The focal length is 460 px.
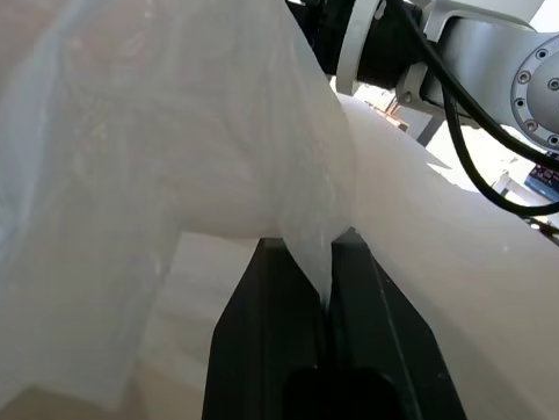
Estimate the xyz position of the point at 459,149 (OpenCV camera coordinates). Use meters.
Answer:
(0.096, -0.033, 0.247)

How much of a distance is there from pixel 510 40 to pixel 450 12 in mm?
33

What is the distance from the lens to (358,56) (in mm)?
242

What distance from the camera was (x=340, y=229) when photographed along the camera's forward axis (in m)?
0.08

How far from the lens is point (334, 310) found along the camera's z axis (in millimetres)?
66

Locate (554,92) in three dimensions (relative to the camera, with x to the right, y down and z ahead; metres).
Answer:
(0.130, -0.056, 0.220)

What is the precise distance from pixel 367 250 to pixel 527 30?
8.06 inches

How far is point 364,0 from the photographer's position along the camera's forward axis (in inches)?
9.09

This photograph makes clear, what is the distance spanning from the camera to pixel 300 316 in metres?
0.07

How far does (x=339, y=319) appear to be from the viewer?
6.5cm

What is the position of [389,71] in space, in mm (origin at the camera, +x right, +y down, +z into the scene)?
(60, -76, 250)

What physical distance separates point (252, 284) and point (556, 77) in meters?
0.21

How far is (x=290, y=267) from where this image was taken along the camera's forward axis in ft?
0.23

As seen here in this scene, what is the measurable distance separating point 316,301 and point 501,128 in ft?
0.65

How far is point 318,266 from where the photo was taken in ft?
0.23

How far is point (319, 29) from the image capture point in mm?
248
